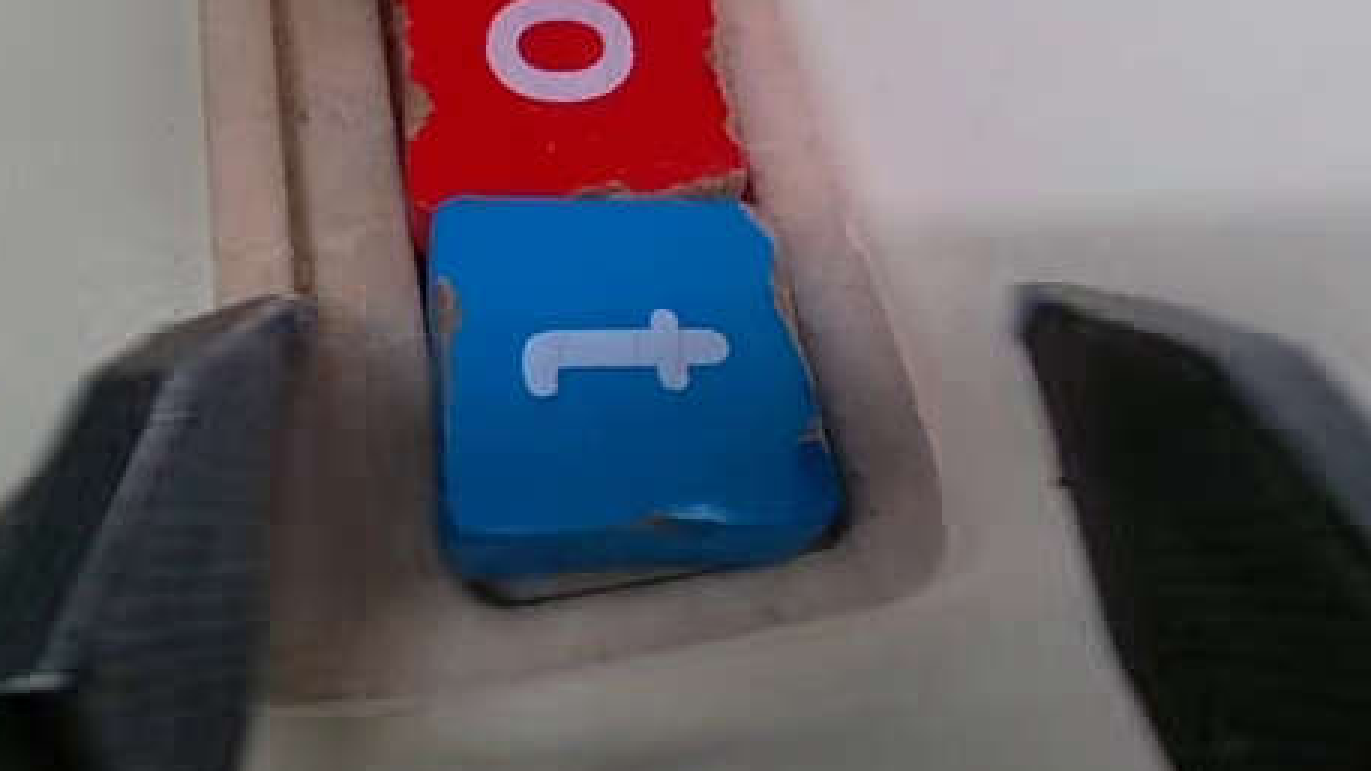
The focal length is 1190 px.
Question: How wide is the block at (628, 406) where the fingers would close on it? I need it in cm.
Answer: To fit around the block at (628, 406), the fingers should spread 3 cm.

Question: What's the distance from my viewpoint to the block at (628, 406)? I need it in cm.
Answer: Along the camera's viewing axis, the block at (628, 406) is 9 cm out.

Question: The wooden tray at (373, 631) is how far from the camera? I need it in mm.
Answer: The z-distance from the camera to the wooden tray at (373, 631) is 94 mm.

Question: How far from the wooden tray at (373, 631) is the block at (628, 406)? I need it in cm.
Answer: The distance of the block at (628, 406) from the wooden tray at (373, 631) is about 3 cm.

